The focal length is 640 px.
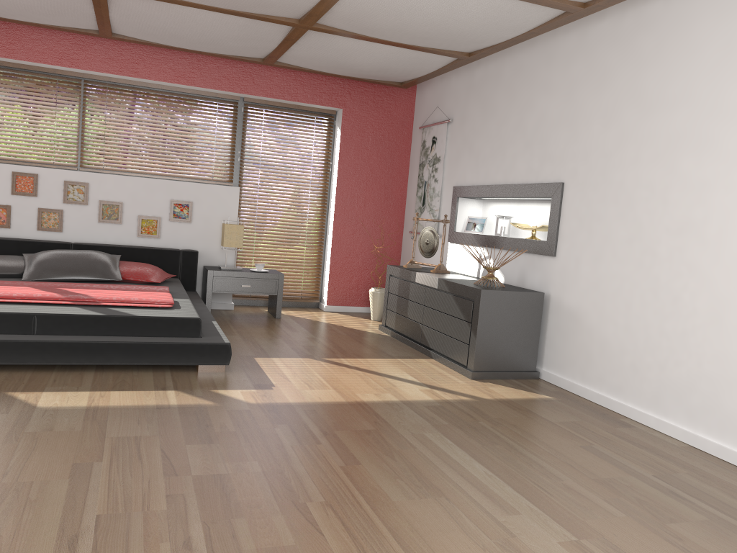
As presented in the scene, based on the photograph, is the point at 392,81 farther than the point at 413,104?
No

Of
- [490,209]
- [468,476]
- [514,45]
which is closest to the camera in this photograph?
[468,476]

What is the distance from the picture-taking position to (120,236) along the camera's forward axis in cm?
587

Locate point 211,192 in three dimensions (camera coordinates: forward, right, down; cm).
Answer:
(609, -150, -80)

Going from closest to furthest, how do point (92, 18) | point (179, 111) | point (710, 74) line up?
point (710, 74), point (92, 18), point (179, 111)

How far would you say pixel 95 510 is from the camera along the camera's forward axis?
2054 mm

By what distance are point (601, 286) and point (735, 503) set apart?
1.64 m

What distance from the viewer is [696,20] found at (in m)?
3.39

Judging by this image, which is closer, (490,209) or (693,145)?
(693,145)

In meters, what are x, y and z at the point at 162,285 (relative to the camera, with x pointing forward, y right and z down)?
(5.28, -1.71, 0.07)

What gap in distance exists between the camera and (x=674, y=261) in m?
3.45

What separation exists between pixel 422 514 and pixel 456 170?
4092 mm

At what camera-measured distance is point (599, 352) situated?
396 centimetres

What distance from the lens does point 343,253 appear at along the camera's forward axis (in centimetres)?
672

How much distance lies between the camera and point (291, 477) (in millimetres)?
2445

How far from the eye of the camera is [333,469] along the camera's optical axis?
2.55m

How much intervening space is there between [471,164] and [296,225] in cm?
203

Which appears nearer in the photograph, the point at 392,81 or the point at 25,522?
the point at 25,522

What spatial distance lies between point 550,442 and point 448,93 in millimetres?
3904

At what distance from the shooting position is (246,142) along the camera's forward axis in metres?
6.49

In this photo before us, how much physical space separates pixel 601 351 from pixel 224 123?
4.22 meters

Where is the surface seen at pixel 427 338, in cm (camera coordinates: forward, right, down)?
(497, 46, 48)

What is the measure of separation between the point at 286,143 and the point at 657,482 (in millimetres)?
4970
